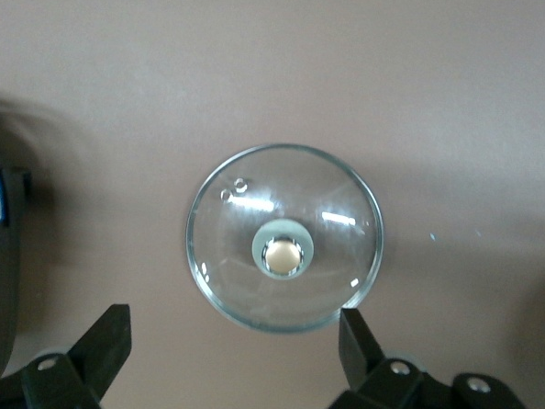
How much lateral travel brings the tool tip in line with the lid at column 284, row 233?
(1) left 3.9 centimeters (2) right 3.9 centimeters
2
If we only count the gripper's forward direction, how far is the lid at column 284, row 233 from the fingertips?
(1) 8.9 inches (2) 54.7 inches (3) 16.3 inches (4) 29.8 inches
1
